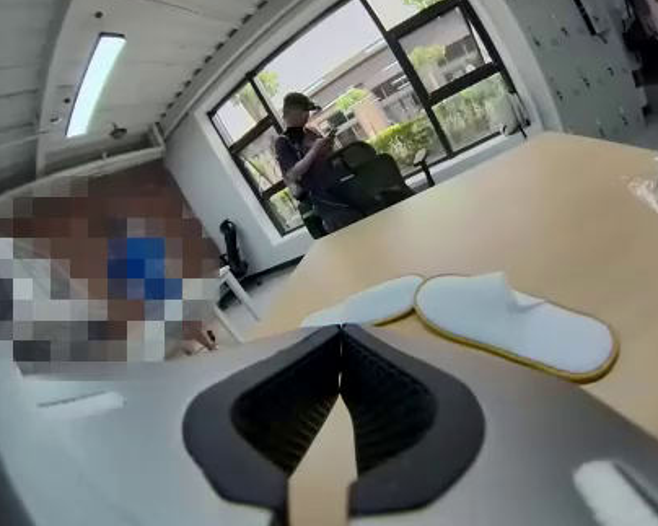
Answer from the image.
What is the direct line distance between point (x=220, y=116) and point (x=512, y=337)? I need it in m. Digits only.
3.85
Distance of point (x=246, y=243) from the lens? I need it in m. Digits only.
3.63
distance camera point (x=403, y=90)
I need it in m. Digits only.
2.09
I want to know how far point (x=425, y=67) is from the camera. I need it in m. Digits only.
1.88
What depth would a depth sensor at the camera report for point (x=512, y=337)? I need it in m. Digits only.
0.23
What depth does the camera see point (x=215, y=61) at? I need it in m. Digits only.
2.11
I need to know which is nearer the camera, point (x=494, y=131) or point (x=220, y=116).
point (x=494, y=131)
